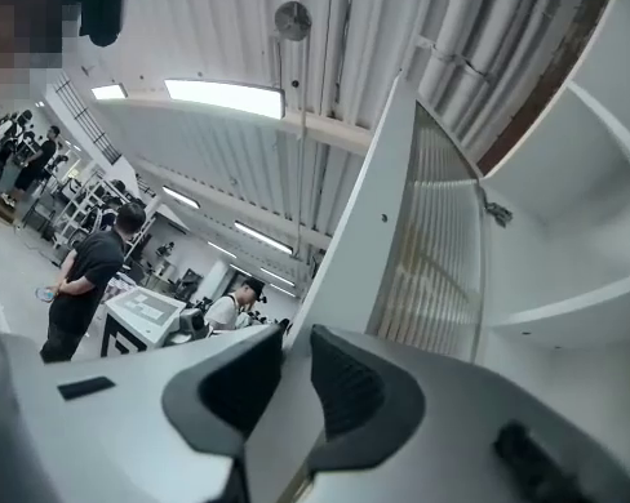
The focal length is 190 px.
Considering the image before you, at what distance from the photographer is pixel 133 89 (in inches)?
63.40

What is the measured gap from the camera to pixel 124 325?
0.123m

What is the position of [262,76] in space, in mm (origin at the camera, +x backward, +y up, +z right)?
(-1209, 1451, -409)

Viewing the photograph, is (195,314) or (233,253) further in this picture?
(233,253)

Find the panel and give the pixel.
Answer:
(424, 237)

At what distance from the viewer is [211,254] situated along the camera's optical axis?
4.386 meters

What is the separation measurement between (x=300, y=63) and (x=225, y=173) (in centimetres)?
224.3

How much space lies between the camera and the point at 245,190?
3.040 m

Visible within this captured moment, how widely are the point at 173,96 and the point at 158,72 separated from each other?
94.3cm

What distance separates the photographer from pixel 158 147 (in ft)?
9.217

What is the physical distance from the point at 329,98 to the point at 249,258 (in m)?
3.919

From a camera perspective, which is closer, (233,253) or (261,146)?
(261,146)

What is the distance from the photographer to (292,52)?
97.4cm

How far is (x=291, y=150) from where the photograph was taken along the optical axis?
1.907 metres

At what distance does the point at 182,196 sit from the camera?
357.0 centimetres

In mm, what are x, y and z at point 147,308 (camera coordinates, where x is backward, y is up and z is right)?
(-155, -63, -166)

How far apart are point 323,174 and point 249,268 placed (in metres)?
3.305

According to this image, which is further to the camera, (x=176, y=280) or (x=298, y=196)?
(x=176, y=280)
